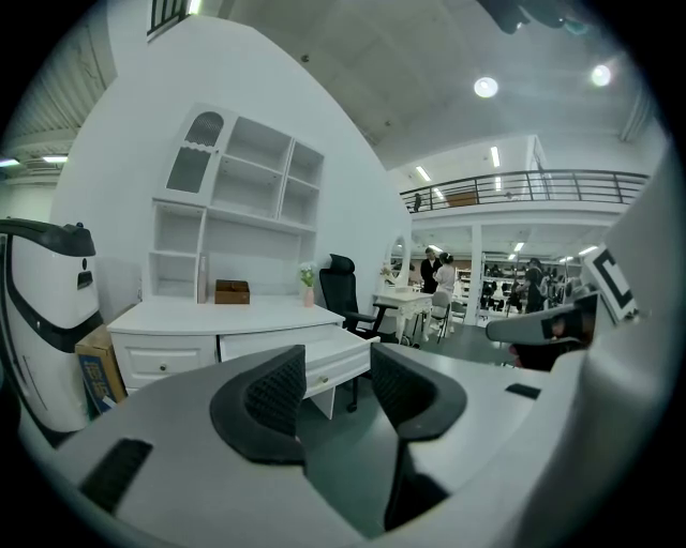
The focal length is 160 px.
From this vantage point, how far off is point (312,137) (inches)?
46.8 in.

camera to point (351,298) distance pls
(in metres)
1.532 m.

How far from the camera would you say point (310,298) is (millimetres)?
979 mm.

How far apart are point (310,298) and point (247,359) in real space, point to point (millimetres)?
911 mm.

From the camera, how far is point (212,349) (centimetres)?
45.1 cm.

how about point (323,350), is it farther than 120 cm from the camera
No.

